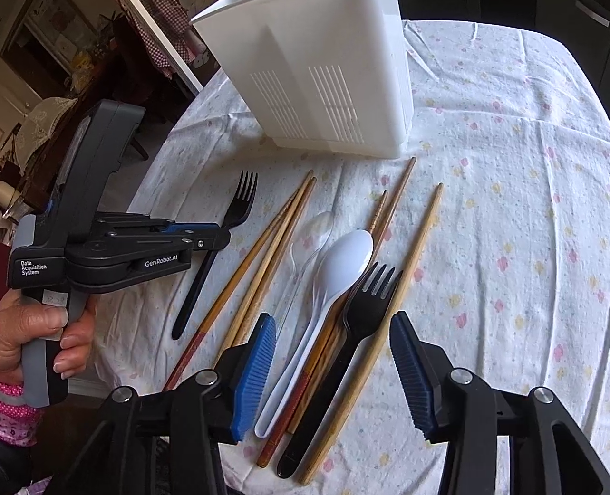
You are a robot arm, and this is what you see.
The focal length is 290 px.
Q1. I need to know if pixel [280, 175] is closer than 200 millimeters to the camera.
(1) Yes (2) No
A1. (2)

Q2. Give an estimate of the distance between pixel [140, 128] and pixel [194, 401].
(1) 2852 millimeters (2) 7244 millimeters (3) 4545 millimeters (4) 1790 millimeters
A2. (1)

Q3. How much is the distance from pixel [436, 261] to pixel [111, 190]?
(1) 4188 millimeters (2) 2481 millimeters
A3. (2)

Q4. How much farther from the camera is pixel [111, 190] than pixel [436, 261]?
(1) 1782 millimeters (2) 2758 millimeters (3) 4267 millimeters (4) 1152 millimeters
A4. (1)

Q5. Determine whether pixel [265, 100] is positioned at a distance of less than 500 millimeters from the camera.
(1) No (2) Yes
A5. (2)

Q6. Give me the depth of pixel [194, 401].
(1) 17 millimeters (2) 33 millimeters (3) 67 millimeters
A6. (3)

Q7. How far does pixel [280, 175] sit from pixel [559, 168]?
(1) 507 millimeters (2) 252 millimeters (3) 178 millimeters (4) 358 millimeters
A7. (2)

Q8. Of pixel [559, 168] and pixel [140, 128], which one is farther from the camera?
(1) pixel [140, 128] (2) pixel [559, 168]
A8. (1)

